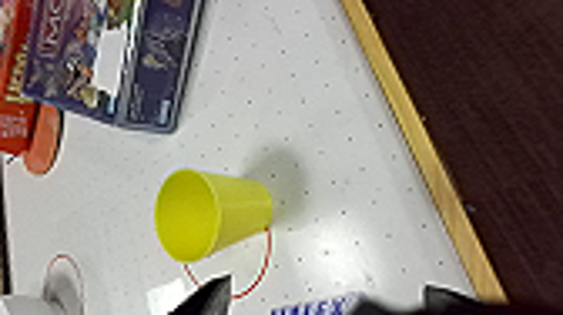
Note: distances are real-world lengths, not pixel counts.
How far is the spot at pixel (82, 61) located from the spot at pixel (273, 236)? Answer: around 0.295 m
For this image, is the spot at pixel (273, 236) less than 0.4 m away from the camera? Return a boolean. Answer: true
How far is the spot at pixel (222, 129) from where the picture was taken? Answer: around 0.315 m
